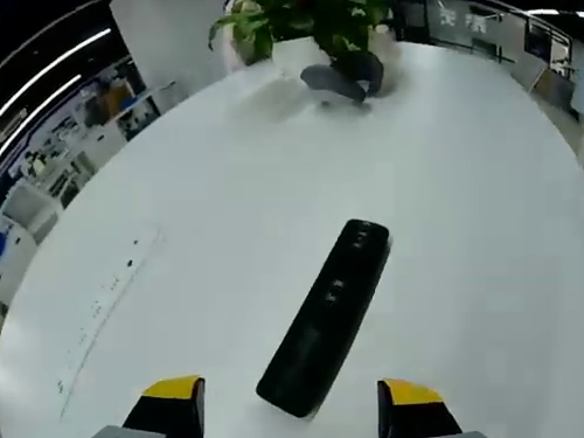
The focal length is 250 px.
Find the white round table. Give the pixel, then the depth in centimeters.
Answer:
(492, 226), 17.8 centimeters

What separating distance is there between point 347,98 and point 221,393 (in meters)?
0.410

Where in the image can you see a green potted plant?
[317,9]

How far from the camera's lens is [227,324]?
17.8 cm

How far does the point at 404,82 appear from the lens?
44.8cm

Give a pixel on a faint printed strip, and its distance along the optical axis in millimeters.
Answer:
[106,308], 219 millimeters

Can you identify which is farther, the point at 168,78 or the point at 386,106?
the point at 168,78

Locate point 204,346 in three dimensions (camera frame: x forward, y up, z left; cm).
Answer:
(16.9, -9.9, 7.0)

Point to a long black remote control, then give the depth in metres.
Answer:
(326,318), 0.153 metres

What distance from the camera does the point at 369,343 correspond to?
144mm

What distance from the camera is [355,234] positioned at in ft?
0.627

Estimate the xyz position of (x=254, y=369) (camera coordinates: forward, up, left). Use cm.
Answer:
(14.9, -10.5, 2.7)

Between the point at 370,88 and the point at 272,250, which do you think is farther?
the point at 370,88

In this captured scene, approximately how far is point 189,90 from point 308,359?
9.355 ft

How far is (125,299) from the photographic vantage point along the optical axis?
22.2 cm

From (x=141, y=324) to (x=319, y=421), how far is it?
0.615ft

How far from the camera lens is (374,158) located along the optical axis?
0.900 ft

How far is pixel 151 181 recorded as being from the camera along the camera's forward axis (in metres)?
0.386

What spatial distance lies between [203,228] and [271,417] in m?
0.200

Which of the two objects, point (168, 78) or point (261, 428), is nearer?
point (261, 428)

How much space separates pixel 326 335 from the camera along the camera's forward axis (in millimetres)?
145
